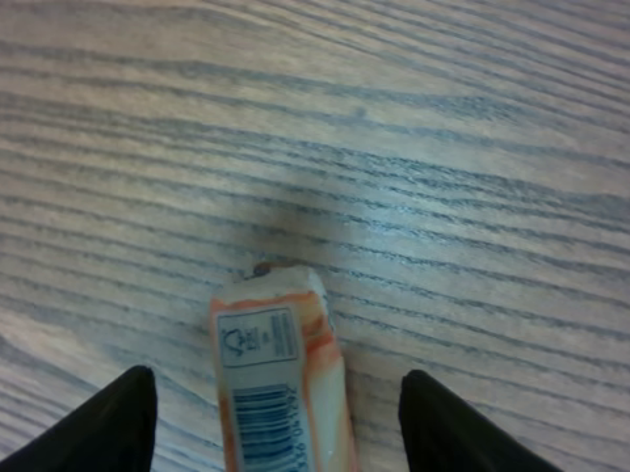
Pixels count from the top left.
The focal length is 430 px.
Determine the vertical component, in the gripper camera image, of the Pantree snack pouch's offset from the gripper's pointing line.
up: 14 mm
